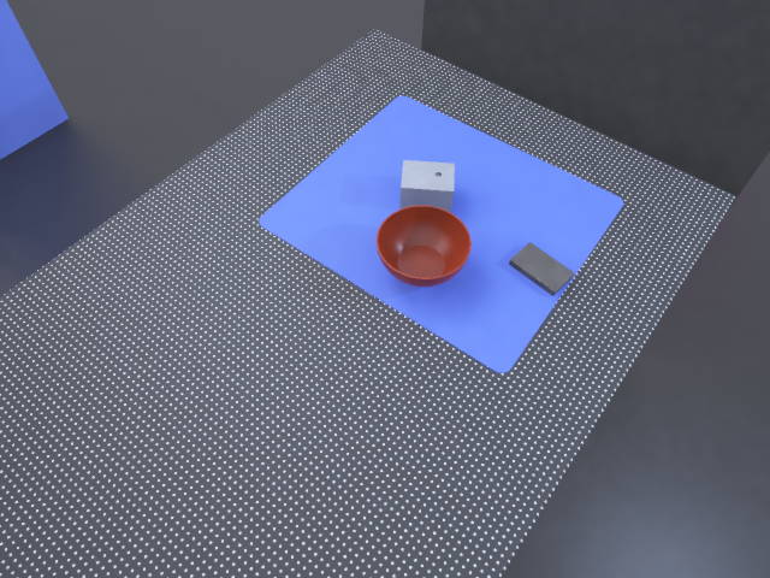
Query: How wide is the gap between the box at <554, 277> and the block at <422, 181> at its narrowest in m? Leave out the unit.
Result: 0.13
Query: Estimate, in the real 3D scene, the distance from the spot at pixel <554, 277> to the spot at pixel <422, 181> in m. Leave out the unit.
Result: 0.24
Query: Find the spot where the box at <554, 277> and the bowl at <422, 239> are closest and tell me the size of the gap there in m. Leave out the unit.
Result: 0.07
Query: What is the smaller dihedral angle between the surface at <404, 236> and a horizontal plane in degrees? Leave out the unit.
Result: 50
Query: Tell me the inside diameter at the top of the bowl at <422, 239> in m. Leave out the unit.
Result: 0.13
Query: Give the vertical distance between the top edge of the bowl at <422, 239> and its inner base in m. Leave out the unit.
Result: 0.05
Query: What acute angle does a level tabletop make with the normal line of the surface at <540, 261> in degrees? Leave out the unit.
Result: 90
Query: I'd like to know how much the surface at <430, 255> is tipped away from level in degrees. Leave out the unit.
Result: 0
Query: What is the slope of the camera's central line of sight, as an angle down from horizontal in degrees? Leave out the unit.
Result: 55
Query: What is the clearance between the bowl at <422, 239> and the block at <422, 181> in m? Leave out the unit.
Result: 0.04
